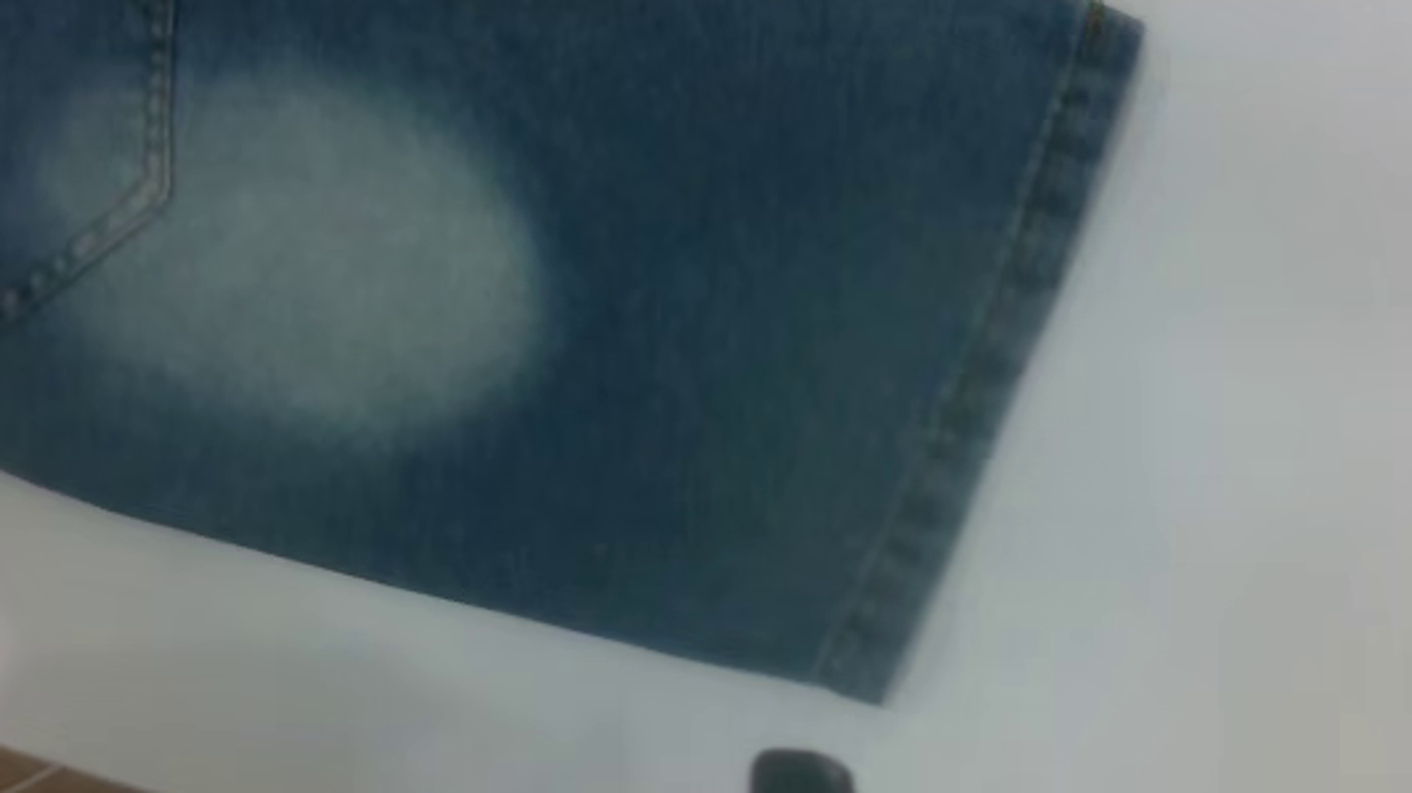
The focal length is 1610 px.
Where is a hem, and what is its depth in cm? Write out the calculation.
Pixel: (863, 653)
Edges: (847, 696), (1127, 17)
Span in pixels = sqrt((1127 - 847)^2 + (696 - 17)^2) = 734 px
True span: about 19.0 cm
Depth = focal length * true span / span in pixels = 1610 * 19.0 / 734 = 41.7 cm
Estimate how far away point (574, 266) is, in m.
0.444
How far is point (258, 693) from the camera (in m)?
0.436
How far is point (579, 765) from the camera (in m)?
0.411
